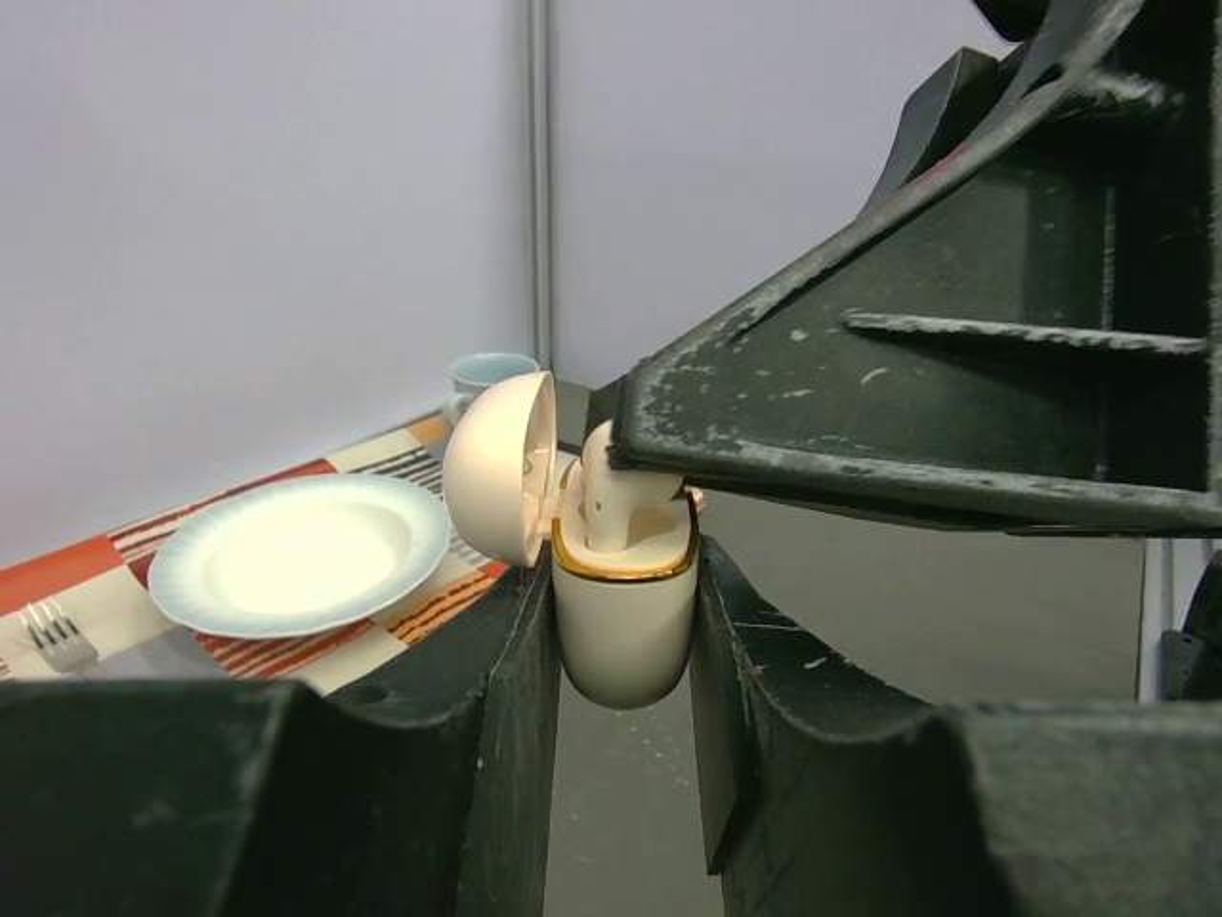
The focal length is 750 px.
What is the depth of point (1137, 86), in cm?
10.7
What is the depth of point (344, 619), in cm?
47.0
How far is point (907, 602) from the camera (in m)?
0.570
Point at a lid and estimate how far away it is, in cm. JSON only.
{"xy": [499, 472], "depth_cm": 10.3}
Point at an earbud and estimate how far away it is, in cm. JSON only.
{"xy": [617, 495], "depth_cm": 10.8}
